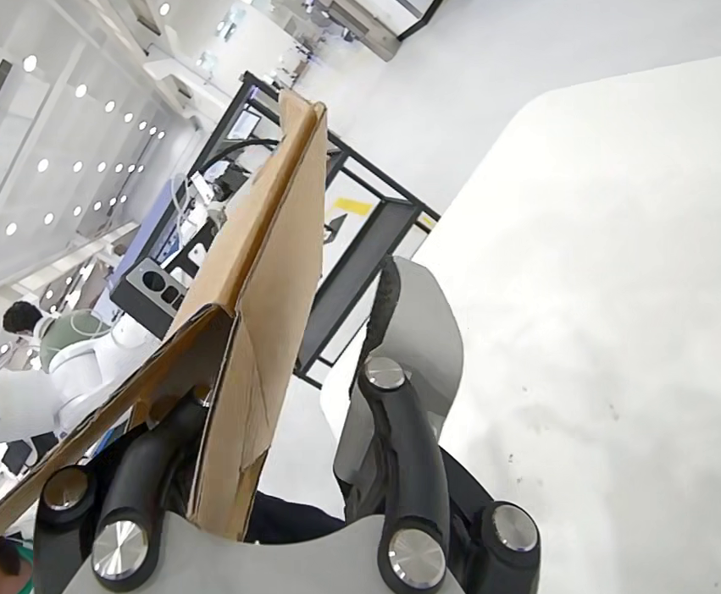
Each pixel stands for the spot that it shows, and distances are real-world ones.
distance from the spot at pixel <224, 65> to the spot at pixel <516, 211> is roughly 576 centimeters
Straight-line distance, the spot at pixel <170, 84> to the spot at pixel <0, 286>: 360 centimeters.
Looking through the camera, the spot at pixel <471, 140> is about 221 centimeters away.
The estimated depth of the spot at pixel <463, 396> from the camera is 47 centimeters.
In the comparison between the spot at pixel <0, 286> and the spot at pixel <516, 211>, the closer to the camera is the spot at pixel <516, 211>.
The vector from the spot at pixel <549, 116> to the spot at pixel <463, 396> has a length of 42 centimeters.
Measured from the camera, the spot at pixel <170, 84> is 512 centimeters away.
